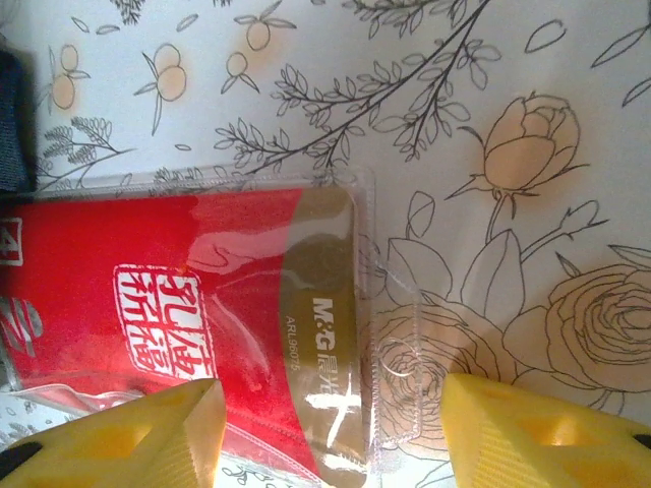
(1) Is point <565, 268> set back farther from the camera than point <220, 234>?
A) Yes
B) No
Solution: B)
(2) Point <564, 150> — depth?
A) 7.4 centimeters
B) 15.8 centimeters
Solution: A)
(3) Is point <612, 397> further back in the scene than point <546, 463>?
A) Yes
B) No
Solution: A)
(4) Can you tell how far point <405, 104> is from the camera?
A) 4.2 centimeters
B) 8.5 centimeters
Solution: B)
